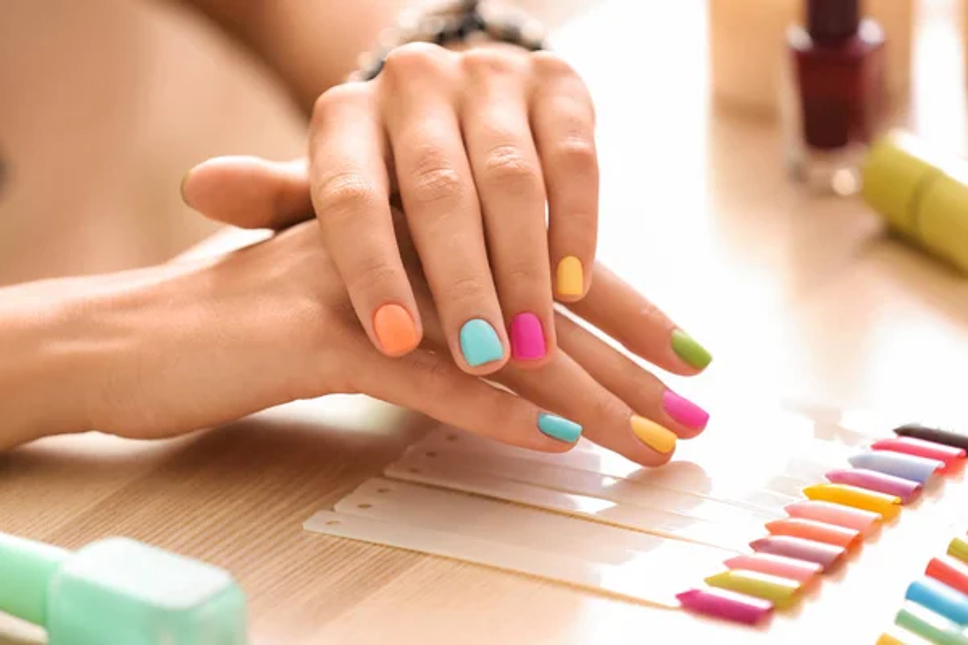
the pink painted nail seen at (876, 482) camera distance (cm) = 56.8
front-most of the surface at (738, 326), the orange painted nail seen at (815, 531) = orange painted nail seen at (815, 531)
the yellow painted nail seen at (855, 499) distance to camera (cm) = 56.2
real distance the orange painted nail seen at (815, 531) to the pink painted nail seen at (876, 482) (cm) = 2.9
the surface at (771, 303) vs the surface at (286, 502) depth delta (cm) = 9.2
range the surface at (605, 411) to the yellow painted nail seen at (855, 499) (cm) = 7.3
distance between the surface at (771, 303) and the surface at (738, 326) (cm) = 1.9
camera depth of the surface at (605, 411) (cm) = 59.2
